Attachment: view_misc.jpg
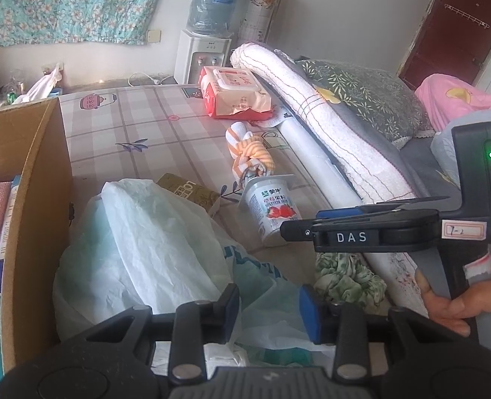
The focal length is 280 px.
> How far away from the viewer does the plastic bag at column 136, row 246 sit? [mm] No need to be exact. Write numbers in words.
One hundred fifty-seven millimetres
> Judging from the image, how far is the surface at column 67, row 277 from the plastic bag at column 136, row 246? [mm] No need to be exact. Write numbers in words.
Sixty-eight millimetres
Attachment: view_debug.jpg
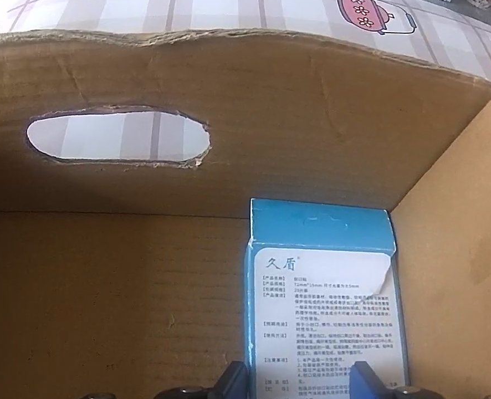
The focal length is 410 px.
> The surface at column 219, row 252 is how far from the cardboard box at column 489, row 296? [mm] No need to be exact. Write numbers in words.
One hundred twenty-seven millimetres
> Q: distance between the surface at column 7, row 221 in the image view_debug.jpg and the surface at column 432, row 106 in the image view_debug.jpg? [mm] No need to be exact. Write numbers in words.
Two hundred nine millimetres
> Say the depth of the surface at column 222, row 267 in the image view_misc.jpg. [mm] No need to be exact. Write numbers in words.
One hundred seventy millimetres
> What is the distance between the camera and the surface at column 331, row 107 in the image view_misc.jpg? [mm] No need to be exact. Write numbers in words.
Four hundred forty-five millimetres
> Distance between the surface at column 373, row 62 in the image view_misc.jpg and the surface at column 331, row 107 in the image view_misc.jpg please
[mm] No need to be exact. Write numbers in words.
Two thousand four hundred fourteen millimetres
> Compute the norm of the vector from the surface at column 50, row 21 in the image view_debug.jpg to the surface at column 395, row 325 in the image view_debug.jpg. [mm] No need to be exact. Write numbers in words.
Three hundred forty-eight millimetres
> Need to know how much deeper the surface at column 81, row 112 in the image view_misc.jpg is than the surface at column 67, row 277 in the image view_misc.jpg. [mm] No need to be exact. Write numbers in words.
Two hundred eighty-two millimetres
